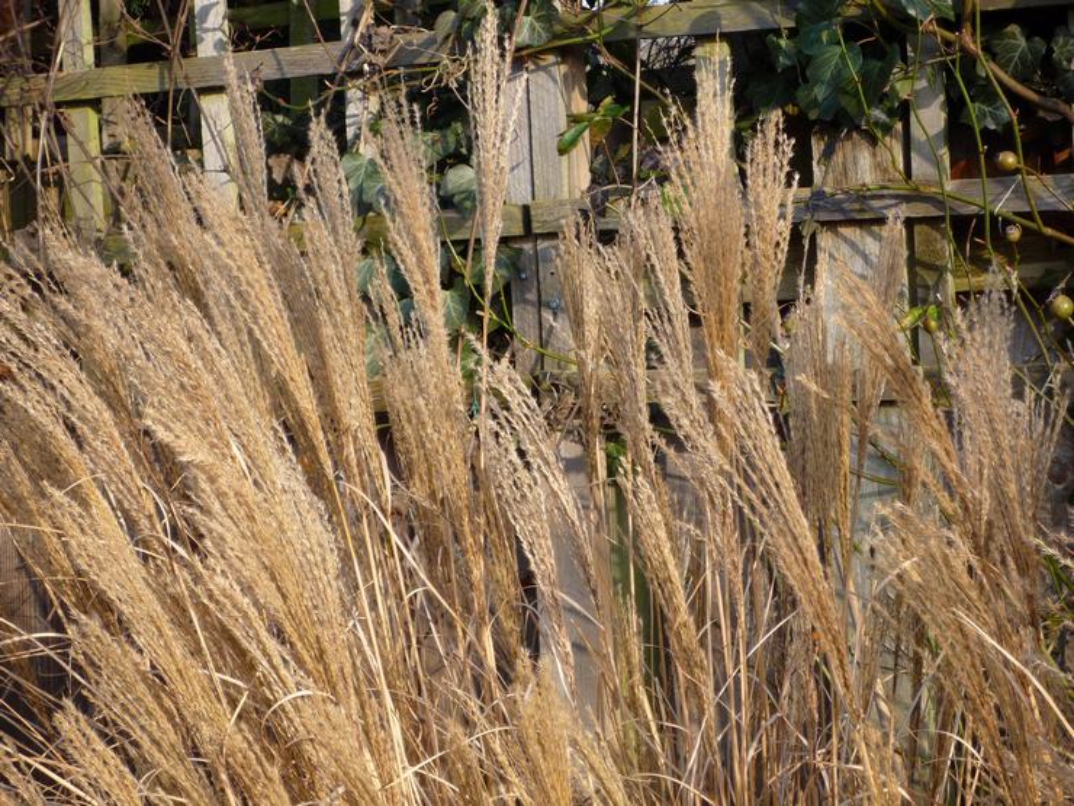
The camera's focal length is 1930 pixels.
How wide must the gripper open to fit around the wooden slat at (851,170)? roughly 0.3 feet
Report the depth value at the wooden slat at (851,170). roughly 7.0 feet
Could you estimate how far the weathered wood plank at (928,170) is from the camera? roughly 7.0 feet
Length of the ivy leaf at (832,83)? roughly 0.3 feet
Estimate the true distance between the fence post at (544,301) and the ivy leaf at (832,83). roughly 1.4 feet
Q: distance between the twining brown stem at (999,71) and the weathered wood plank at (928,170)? roughly 0.4 feet
